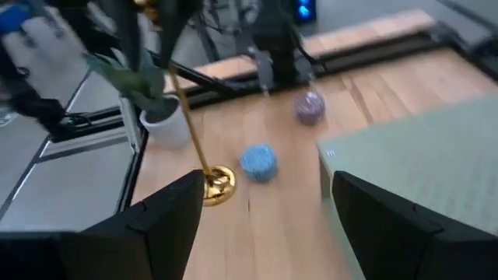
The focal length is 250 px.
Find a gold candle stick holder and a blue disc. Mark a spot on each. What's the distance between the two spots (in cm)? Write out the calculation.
Gold candle stick holder: pixel (220, 186), depth ≈ 45.8 cm
Blue disc: pixel (258, 159), depth ≈ 42.8 cm
Difference across the image ≈ 8.5 cm
Depth difference = 45.8 − 42.8 = 3.0 cm
Distance = √(difference across the image² + depth difference²) = √(8.5² + 3.0²) = 9.0 cm
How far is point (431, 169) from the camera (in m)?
0.246
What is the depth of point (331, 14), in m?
2.490
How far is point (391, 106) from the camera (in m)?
0.483
